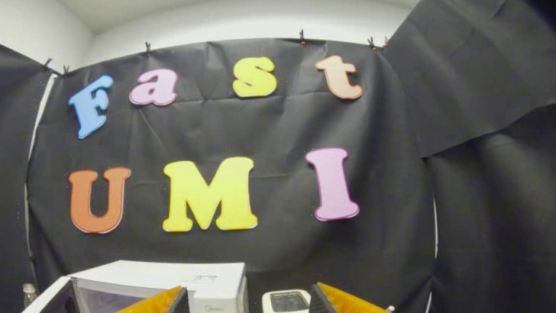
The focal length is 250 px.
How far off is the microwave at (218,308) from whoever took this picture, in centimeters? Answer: 35.9
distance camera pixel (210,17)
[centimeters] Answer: 139.5
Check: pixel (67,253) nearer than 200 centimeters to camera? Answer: Yes.
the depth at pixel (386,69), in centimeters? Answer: 113.6
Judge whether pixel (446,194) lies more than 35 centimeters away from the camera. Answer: Yes.
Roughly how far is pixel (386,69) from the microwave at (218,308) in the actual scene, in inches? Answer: 52.5
